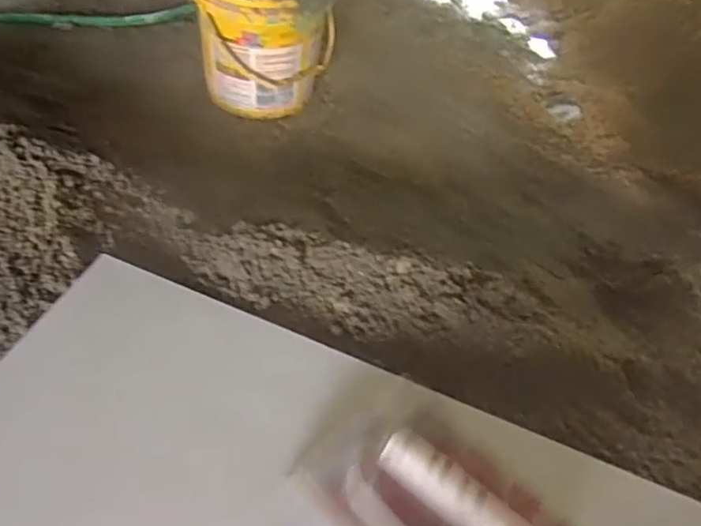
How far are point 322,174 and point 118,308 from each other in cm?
47.6

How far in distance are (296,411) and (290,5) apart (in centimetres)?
67.5

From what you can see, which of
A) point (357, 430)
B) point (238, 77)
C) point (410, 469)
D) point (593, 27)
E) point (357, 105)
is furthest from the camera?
point (593, 27)

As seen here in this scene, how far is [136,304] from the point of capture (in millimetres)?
654

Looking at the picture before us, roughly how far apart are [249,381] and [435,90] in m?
0.829

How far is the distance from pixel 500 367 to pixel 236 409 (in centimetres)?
30.1

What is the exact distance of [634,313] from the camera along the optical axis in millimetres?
900

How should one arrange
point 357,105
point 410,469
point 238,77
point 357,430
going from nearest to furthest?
point 410,469, point 357,430, point 238,77, point 357,105

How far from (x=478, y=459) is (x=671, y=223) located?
0.685 meters

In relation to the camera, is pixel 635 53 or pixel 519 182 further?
pixel 635 53

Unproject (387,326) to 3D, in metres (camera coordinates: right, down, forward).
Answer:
(0.044, 0.076, 0.736)

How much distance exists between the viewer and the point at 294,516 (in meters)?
0.561

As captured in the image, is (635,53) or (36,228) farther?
(635,53)

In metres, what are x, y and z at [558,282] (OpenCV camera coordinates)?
(0.305, 0.028, 0.923)

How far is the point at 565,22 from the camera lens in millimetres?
1492

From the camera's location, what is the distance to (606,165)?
1141 mm

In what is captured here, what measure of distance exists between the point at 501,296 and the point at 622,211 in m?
0.424

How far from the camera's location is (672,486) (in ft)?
2.125

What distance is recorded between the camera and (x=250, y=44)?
101.7 centimetres

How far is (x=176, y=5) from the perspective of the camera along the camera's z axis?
1.414m

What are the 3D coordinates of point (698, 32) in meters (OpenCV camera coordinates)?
(0.668, -0.444, 1.222)

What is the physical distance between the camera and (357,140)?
1.129 metres
